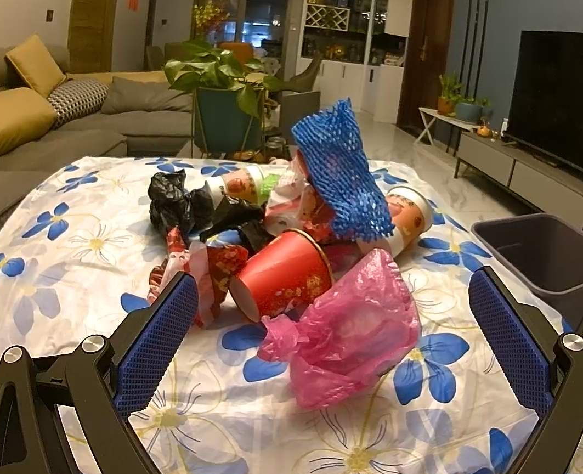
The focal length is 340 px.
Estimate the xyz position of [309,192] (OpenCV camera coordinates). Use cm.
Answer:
(1.9, -4.8, 35.9)

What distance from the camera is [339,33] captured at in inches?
164.77

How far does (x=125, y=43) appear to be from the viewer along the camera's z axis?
2.991m

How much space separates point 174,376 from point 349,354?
13.7cm

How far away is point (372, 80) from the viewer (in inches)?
167.34

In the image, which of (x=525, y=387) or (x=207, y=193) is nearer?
(x=525, y=387)

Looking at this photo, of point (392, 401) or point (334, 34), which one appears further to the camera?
point (334, 34)

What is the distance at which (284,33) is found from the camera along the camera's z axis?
4.203m

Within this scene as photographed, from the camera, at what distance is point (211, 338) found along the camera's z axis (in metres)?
0.274

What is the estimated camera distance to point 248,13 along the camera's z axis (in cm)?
406.6

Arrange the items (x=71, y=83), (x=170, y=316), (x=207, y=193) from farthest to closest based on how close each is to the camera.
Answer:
(x=71, y=83) → (x=207, y=193) → (x=170, y=316)

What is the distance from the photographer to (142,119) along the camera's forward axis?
1.644 m

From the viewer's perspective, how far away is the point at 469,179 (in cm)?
229.2

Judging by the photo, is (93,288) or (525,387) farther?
(93,288)

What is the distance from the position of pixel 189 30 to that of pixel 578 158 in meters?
4.979

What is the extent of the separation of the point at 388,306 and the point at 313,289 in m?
0.094

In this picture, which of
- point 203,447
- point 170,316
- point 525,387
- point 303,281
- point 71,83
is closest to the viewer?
point 525,387

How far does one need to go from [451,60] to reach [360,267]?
11.387 feet

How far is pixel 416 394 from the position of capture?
0.237 m

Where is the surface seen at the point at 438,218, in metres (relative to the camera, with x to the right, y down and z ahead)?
(0.211, -0.022, 0.449)

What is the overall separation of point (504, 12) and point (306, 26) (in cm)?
305.1

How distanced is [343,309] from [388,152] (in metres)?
2.846

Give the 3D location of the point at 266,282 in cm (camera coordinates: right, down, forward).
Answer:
(-2.1, 3.8, 27.6)
